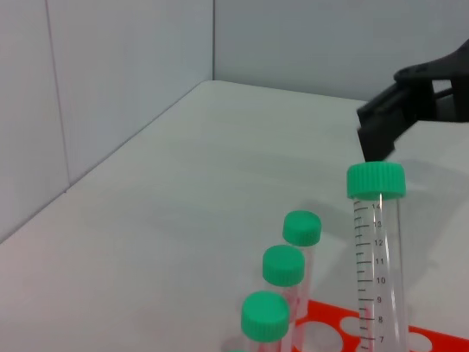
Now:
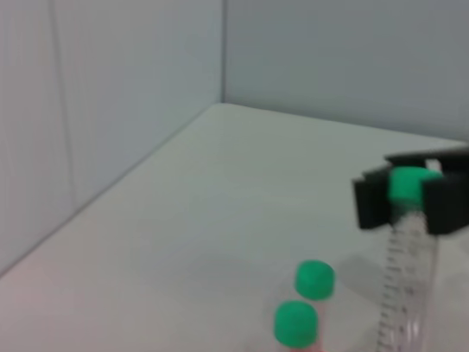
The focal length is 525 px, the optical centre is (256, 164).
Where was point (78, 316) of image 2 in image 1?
[74, 281]
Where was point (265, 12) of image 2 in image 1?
out of view
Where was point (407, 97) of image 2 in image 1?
[394, 70]
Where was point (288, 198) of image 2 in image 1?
[279, 168]
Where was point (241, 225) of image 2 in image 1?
[232, 194]
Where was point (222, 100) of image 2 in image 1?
[212, 78]
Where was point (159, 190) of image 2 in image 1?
[151, 164]
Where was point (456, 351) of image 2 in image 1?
[441, 303]
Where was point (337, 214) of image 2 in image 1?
[326, 182]
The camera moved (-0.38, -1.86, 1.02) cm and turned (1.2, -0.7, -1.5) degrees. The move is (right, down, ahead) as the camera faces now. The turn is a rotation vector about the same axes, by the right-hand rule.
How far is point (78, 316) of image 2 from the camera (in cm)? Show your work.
Same point in image 1: (74, 281)
Lens distortion: small
With the camera's turn undone = (74, 281) rotated by (-1.2, 0.7, 1.5) degrees = (77, 287)
Parallax in y = 287 - 316 = -29 px
Pixels from centre = 287 - 164 = 123 px
Depth = (focal length · move down - pixels from centre · move ahead) / parallax = (525 · (-1.86) - 123 · 1.02) / (-29) = (-976.5 - 125.46) / (-29) = -1101.96 / (-29) = 38.0 cm
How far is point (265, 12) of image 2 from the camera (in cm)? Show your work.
Same point in image 1: out of view, so can't triangulate
Estimated depth ≈ 74.2 cm
